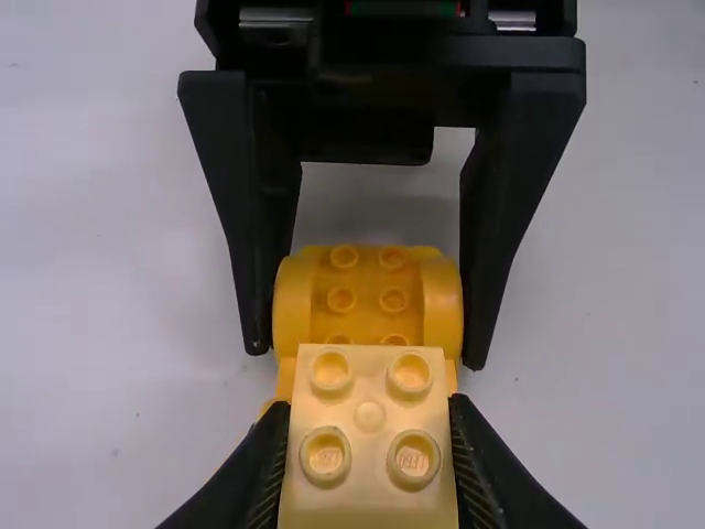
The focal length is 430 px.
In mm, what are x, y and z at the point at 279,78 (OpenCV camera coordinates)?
(-22, -50, 114)

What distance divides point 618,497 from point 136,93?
280 millimetres

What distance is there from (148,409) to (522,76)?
0.146 metres

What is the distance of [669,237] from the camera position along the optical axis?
175 millimetres

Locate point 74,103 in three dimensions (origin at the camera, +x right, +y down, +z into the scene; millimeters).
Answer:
(-156, -90, 230)

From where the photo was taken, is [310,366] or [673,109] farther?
[673,109]

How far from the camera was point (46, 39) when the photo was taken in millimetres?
267

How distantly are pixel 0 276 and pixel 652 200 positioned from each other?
273 mm

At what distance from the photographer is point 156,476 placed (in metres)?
0.128

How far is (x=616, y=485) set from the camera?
0.411ft

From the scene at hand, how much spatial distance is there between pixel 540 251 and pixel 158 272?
0.152 m

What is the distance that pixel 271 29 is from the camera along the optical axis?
111 mm

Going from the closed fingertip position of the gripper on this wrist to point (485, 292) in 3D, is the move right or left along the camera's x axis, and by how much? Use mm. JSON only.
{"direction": "right", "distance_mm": 34}

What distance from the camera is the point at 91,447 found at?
133mm

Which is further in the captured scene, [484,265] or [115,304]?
[115,304]

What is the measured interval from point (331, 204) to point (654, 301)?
0.435ft

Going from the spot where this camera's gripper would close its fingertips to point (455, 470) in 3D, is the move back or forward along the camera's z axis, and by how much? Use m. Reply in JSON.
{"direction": "back", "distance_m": 0.017}

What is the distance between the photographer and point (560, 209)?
184 mm

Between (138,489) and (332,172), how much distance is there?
142mm

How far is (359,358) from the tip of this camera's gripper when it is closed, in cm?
1.4

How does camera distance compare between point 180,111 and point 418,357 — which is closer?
point 418,357

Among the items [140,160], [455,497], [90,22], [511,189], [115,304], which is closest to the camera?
[455,497]

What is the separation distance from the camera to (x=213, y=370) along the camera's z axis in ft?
0.480

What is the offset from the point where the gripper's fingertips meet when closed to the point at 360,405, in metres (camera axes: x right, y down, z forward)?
(-0.001, -0.006, -0.006)

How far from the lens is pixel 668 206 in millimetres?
185

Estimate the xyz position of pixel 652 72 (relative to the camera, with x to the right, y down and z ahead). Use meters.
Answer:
(0.163, -0.110, 0.239)

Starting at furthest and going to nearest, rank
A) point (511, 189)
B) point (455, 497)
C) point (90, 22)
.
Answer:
point (90, 22), point (511, 189), point (455, 497)
